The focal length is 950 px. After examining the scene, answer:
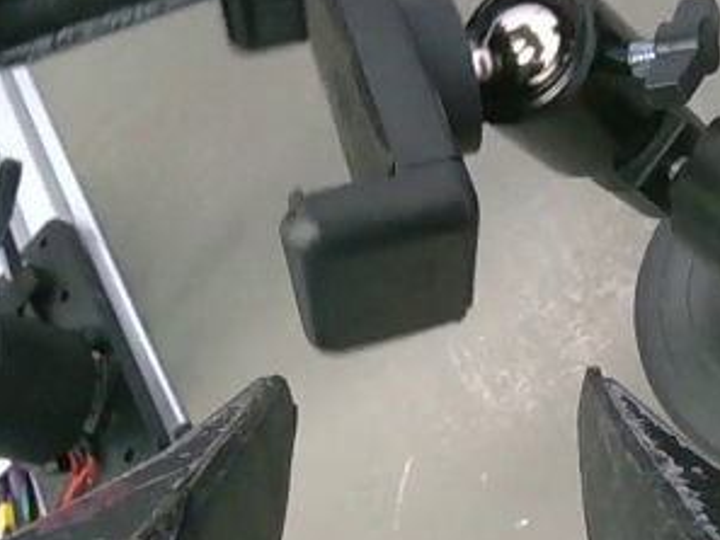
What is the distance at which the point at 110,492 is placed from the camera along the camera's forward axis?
10.1 centimetres

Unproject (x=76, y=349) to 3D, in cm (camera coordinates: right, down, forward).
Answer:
(-12.3, 3.5, 43.1)

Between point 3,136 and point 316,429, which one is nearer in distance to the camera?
point 316,429

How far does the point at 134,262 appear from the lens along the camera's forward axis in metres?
0.472

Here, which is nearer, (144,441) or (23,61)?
(23,61)

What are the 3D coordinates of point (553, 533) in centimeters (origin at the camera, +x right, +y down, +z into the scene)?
(6.3, 8.6, 30.4)

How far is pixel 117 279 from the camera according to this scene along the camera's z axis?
473 millimetres

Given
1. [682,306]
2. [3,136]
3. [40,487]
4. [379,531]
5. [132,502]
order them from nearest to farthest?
[132,502], [682,306], [379,531], [40,487], [3,136]

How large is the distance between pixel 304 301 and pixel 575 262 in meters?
0.219

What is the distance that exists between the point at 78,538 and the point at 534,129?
0.090 metres

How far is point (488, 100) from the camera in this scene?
0.477 feet

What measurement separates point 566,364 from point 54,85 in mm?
371

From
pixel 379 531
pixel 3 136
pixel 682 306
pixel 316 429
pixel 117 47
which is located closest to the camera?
pixel 682 306

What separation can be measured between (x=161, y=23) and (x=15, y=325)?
0.191 meters

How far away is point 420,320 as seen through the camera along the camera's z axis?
130 mm

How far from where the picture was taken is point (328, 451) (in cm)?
36.9

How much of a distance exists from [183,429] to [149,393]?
27mm

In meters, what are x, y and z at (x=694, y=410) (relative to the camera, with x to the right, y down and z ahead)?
(0.099, 0.042, 0.273)

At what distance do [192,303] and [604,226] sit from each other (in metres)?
0.199

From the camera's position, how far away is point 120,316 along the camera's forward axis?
1.520ft

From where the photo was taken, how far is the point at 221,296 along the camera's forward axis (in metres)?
0.429

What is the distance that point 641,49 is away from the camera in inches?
5.61

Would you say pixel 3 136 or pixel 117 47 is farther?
pixel 3 136
